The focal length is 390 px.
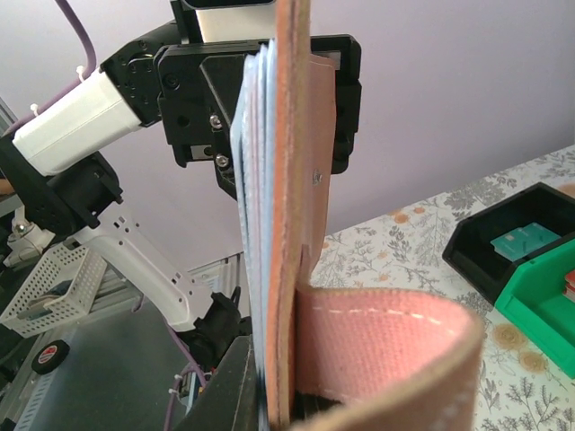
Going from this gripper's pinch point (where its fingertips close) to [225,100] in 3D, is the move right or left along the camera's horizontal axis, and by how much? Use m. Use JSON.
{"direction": "left", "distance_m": 0.025}

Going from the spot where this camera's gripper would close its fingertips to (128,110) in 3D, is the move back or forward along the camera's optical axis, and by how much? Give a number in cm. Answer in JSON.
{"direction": "forward", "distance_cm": 21.0}

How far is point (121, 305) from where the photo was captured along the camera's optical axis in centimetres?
89.8

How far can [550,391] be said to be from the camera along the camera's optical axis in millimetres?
444

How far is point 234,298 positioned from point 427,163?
47.7 centimetres

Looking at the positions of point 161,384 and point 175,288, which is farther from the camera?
point 161,384

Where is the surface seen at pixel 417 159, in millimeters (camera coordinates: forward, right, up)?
(800, 265, 115)

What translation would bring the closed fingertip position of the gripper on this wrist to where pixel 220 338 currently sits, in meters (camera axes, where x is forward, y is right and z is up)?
(0.440, -0.093, -0.138)

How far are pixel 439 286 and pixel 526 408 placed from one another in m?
0.21

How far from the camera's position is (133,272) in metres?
0.48

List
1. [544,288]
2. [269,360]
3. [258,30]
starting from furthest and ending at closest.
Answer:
[544,288]
[258,30]
[269,360]

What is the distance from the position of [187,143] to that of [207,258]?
710mm

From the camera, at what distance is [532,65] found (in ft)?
2.37

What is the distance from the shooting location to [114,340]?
0.81 m

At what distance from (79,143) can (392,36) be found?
54.6cm

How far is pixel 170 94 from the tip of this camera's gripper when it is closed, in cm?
14.7

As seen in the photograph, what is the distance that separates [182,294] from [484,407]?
0.39 meters

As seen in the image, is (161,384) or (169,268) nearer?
(169,268)

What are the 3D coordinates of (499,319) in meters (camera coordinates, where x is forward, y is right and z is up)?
(0.536, 0.291, -0.143)

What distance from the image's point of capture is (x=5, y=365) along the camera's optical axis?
1.57 m

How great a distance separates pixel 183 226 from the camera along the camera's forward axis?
0.84m

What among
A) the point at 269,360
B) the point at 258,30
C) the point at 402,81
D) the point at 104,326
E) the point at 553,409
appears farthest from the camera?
the point at 104,326

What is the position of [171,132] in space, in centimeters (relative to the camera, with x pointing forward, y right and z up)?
(20.5, -6.3, 4.5)

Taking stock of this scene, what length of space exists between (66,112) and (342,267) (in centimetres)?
53.6

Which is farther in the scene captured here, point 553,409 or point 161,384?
point 161,384

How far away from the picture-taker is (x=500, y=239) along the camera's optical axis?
0.62 metres

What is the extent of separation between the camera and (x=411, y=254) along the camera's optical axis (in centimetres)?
69.6
